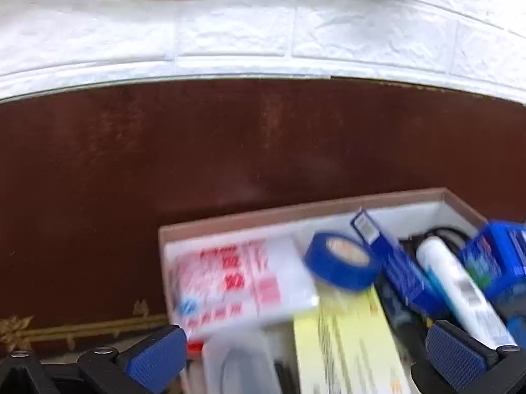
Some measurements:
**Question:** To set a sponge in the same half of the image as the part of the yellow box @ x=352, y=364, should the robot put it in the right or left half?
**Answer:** right

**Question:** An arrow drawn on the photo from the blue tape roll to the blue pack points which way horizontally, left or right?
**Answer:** right

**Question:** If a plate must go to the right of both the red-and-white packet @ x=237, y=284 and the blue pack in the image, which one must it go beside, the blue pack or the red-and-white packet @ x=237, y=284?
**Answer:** the blue pack

